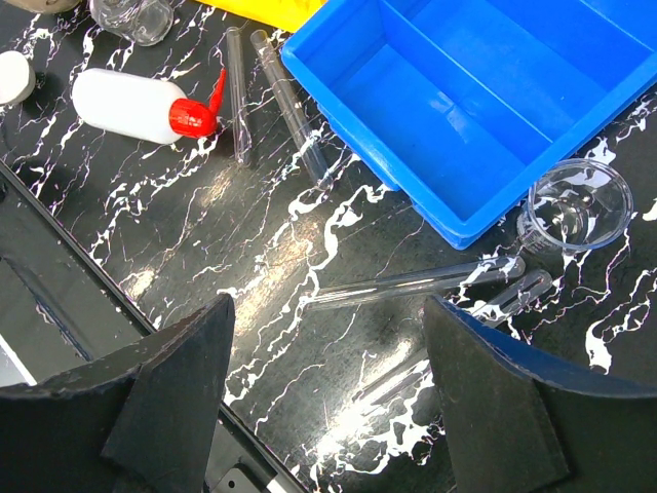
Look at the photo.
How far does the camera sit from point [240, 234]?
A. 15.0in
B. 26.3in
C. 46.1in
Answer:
A
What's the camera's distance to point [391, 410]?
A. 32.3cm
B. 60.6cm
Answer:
A
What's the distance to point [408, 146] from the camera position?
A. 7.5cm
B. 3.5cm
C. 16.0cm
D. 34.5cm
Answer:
D
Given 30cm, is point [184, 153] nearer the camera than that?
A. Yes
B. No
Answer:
B
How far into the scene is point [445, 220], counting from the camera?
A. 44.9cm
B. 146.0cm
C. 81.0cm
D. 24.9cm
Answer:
D
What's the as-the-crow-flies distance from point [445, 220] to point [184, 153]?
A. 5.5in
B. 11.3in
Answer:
B
